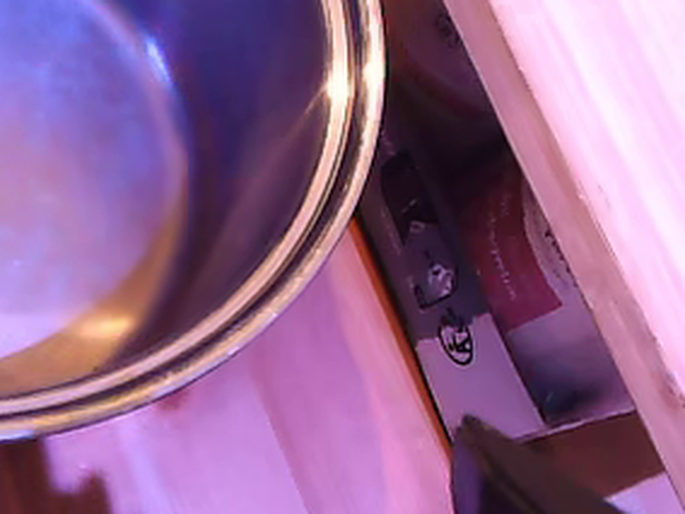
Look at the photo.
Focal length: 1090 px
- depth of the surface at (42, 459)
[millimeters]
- 354 mm.
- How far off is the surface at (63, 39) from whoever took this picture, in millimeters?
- 404 mm.
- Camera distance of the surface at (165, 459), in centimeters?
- 37.4 cm.
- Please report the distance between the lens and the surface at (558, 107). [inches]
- 12.7 in.
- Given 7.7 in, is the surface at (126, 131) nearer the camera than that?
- No.
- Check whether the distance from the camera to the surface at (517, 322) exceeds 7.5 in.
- Yes.
